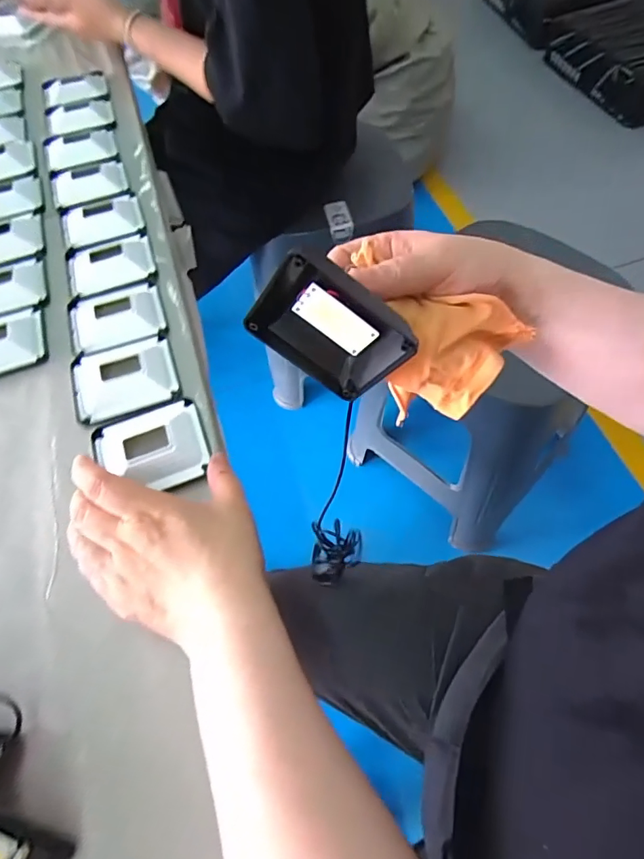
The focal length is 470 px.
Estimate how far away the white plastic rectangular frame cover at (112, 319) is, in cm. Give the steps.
Opposite edges: (71, 332), (161, 307)
Real size ≈ 7.9 cm
Size in the image = √((161 - 71)² + (332 - 307)²) = 93 px
Depth = focal length · real size / size in the image = 470 · 7.9 / 93 = 39.9 cm
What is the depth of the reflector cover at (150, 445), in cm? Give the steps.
Opposite edges: (97, 463), (201, 427)
Real size ≈ 7.8 cm
Size in the image = √((201 - 97)² + (463 - 427)²) = 110 px
Depth = focal length · real size / size in the image = 470 · 7.8 / 110 = 33.3 cm
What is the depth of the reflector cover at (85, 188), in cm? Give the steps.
Opposite edges: (53, 194), (126, 175)
Real size ≈ 7.8 cm
Size in the image = √((126 - 53)² + (194 - 175)²) = 75 px
Depth = focal length · real size / size in the image = 470 · 7.8 / 75 = 48.9 cm
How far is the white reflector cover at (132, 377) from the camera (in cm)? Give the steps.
Opposite edges: (74, 395), (175, 368)
Real size ≈ 8.1 cm
Size in the image = √((175 - 74)² + (395 - 368)²) = 105 px
Depth = focal length · real size / size in the image = 470 · 8.1 / 105 = 36.3 cm
